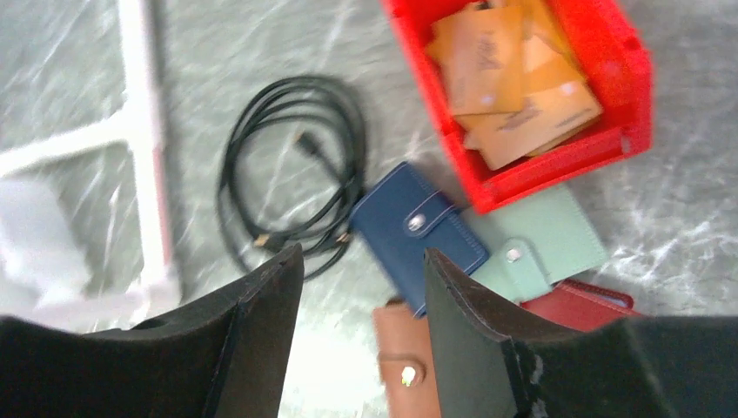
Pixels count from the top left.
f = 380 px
### Check: the red plastic bin located at (613, 56) lies to the left of the end effector? Return a boolean.
false

### What's the camera depth reading for the red plastic bin located at (613, 56) in mm? Use a full sentence.
The red plastic bin located at (613, 56) has a depth from the camera of 226 mm.

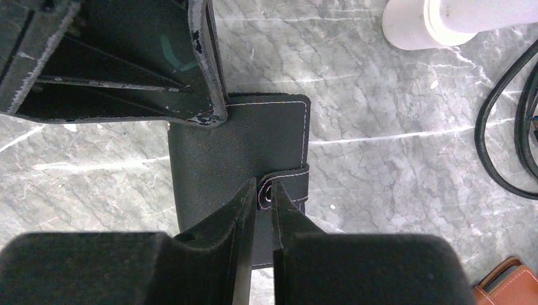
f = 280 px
### Check: the white plastic pipe stand located at (424, 23) lies to the left of the end effector? Return a boolean.
false

### What's the camera depth reading for the tan stitched leather wallet located at (509, 286) in mm? Use a full sentence.
The tan stitched leather wallet located at (509, 286) has a depth from the camera of 231 mm.

